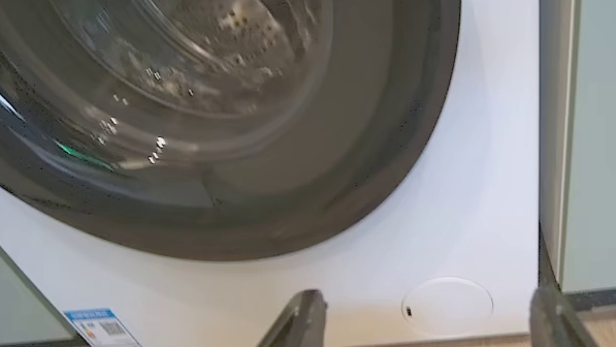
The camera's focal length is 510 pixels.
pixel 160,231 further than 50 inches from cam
nope

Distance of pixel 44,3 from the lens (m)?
0.504 meters

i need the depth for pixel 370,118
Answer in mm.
449 millimeters

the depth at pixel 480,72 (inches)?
17.1 inches

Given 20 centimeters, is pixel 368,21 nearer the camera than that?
nope

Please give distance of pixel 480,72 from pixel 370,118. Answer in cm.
10.4 centimeters

